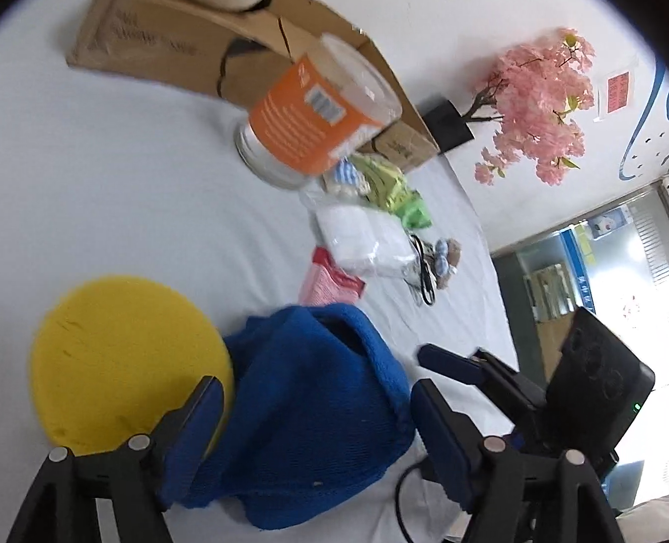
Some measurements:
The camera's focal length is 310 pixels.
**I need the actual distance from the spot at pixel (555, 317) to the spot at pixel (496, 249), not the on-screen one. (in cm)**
71.2

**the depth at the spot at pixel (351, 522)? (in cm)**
16.3

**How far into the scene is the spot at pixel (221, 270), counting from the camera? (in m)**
0.170

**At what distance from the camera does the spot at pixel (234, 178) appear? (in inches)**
8.0

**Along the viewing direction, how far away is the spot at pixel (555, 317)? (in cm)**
186.6

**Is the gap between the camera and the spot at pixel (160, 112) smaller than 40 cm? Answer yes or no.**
Yes.

